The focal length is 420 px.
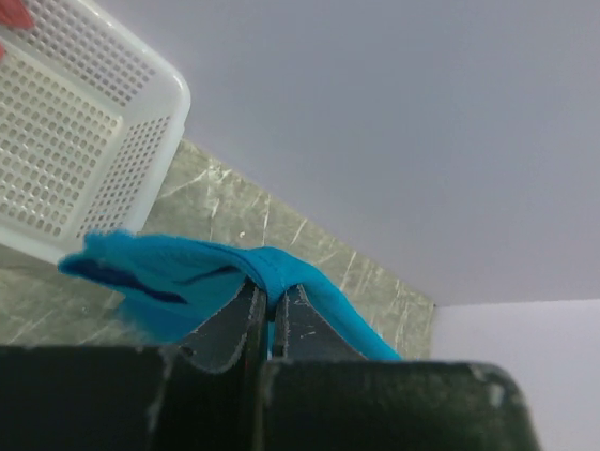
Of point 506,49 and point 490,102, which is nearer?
point 506,49

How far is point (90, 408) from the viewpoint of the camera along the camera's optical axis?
0.031 meters

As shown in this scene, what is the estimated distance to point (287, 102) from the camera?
51.5 centimetres

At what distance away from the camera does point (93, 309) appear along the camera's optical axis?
19.08 inches

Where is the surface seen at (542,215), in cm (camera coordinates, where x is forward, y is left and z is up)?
(62.5, -36.3, 1.4)

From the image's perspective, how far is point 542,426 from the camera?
2.662 ft

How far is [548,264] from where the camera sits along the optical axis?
2.477 ft

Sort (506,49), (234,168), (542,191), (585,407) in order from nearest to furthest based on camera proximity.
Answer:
(506,49) → (542,191) → (234,168) → (585,407)

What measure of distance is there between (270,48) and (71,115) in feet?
0.839

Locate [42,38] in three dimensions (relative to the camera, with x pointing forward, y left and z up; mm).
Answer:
(463, 290, 211)

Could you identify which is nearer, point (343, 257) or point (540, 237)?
point (540, 237)

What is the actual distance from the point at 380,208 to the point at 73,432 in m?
0.686

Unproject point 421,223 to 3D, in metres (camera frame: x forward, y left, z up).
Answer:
(0.714, -0.207, 0.004)

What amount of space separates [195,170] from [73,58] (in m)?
0.209

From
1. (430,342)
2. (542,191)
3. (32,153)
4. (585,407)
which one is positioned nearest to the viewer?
(32,153)

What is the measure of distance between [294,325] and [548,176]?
561 millimetres

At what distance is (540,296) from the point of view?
34.92 inches

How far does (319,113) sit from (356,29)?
5.10 inches

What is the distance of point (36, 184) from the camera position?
460 mm

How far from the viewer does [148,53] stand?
473 millimetres

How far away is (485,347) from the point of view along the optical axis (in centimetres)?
95.0

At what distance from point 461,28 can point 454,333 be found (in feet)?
2.630

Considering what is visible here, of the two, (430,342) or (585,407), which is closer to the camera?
(585,407)
